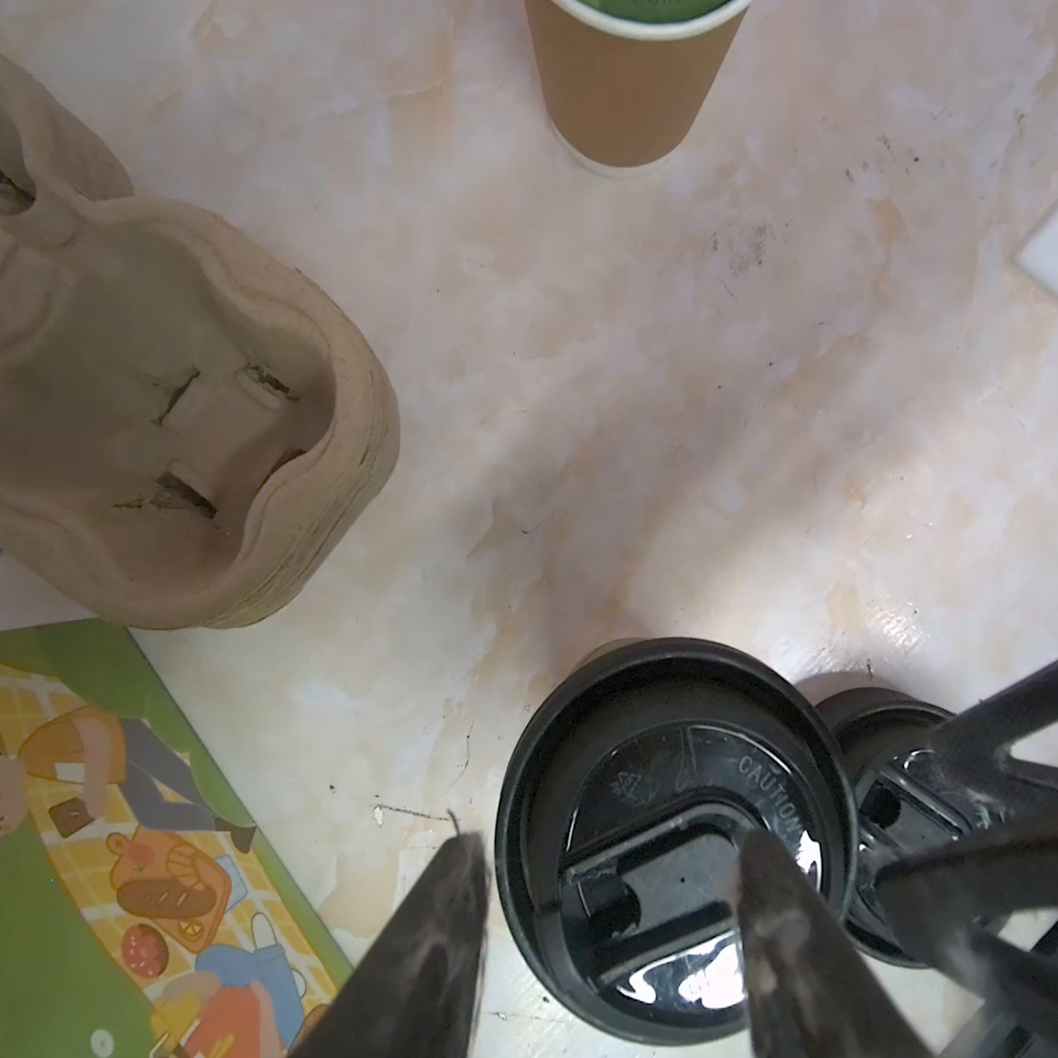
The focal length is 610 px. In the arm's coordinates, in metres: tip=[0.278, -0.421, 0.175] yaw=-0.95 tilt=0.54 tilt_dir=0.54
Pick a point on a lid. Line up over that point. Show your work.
Lid: pixel (671, 753)
Where the gripper would land: (590, 783)
Error right in the picture ≈ 0.018 m
Error up in the picture ≈ 0.005 m
Picture right, in the arm's axes = (cos(yaw), sin(yaw)) = (cos(-0.95), sin(-0.95)) = (0.582, -0.813)
Picture up, in the arm's axes = (-sin(yaw), cos(yaw)) = (0.813, 0.582)
Move = error right · picture right + error up · picture up = 0.018 · (0.582, -0.813) + 0.005 · (0.813, 0.582) = (0.015, -0.012) m
New position = tip + move = (0.278, -0.421) + (0.015, -0.012) = (0.293, -0.433) m
Length of the move = √(0.015² + (-0.012)²) = 0.019 m
Lined up before the move (within 0.02 m)? 0.019 < 0.02, so yes
